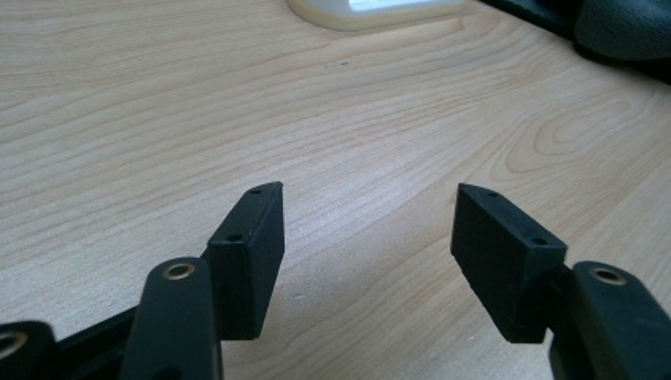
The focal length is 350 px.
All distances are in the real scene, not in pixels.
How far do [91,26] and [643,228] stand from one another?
1.013 feet

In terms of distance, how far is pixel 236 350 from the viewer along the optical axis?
0.11 metres

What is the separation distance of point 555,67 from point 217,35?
25.0 centimetres

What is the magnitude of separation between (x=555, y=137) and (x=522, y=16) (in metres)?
0.17

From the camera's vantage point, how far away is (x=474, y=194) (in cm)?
9.1

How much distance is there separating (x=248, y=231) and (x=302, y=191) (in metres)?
0.07

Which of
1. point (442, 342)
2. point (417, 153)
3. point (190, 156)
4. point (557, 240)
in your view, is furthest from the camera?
point (417, 153)

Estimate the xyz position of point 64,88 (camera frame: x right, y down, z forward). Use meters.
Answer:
(-0.122, -0.046, 0.153)

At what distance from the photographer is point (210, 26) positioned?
8.06 inches

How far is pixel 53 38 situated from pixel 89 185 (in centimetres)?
9.8

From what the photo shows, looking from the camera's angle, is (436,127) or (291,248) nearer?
(291,248)

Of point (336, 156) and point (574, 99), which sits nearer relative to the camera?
point (336, 156)

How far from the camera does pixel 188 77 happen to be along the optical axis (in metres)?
0.17

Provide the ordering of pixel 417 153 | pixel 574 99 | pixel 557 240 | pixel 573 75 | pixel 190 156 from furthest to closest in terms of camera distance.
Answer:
pixel 573 75 → pixel 574 99 → pixel 417 153 → pixel 190 156 → pixel 557 240

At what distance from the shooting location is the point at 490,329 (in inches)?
4.96

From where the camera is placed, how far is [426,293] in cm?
13.0

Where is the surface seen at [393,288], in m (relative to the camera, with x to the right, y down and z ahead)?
(0.022, 0.037, 0.129)

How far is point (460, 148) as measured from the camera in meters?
0.18

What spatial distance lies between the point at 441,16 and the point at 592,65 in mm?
132

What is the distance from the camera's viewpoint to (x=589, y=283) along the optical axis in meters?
0.06

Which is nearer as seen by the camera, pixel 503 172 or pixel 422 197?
pixel 422 197

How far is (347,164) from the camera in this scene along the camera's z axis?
0.528ft

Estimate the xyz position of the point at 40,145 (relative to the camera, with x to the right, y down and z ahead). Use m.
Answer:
(-0.116, -0.017, 0.133)
